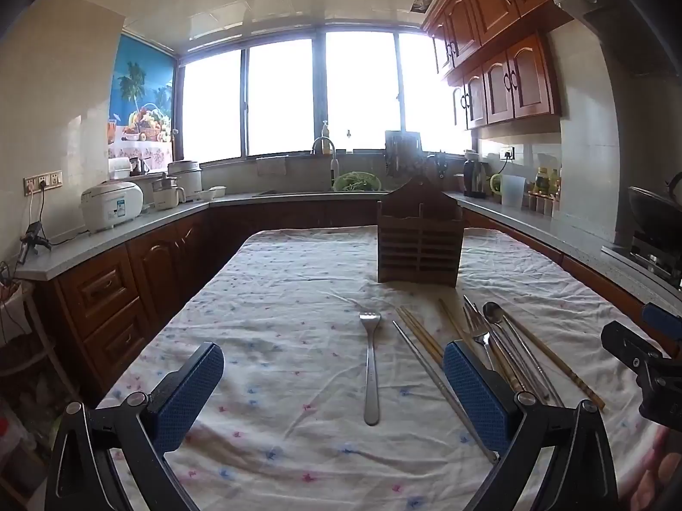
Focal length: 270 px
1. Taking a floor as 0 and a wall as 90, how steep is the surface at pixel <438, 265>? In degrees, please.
90
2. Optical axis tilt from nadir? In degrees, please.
71
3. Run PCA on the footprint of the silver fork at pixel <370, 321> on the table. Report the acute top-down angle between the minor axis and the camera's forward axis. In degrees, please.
83
